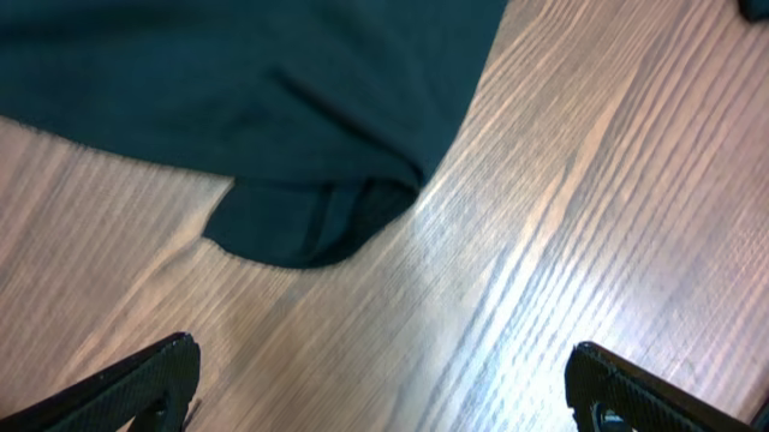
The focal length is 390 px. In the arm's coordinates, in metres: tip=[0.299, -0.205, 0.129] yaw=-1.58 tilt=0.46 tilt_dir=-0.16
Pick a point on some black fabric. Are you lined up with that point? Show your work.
Black fabric: at (300, 96)
Spot straight below the gripper: (366, 271)
Offset right in the picture ≈ -0.039 m
Offset up in the picture ≈ 0.104 m
Picture right, in the arm's axes = (cos(yaw), sin(yaw)) = (cos(-1.58), sin(-1.58)) = (-0.009, -1.000)
Picture up, in the arm's axes = (-sin(yaw), cos(yaw)) = (1.000, -0.009)
Move = offset right * picture right + offset up * picture up = -0.039 * (-0.009, -1.000) + 0.104 * (1.000, -0.009) = (0.104, 0.038) m
New position = tip + move = (0.299, -0.205) + (0.104, 0.038) = (0.403, -0.167) m
Distance to move = sqrt(0.104^2 + 0.038^2) = 0.111 m
Lined up (within 0.02 m)? 0.111 >= 0.02, so no
